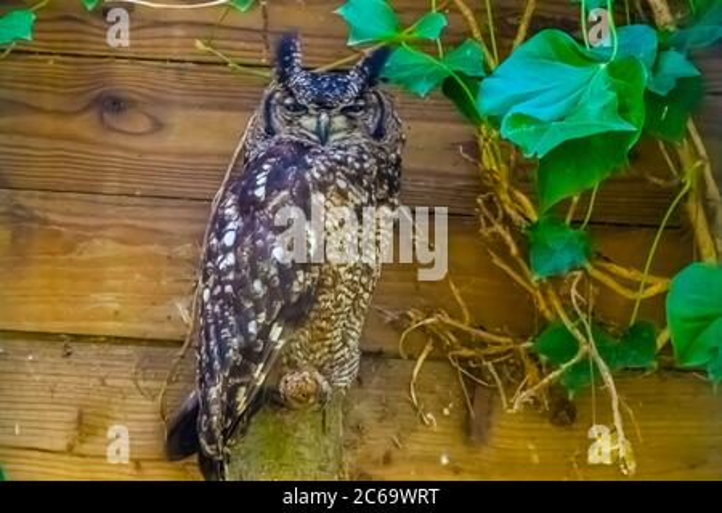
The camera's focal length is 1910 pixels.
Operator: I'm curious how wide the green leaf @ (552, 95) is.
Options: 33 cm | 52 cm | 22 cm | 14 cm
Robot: 14 cm
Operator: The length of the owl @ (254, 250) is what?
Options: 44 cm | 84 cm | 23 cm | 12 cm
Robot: 44 cm
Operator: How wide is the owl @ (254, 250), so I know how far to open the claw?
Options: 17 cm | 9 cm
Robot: 17 cm
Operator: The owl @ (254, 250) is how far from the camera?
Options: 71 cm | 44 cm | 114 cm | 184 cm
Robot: 184 cm
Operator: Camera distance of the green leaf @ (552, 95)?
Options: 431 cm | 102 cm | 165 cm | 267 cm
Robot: 165 cm
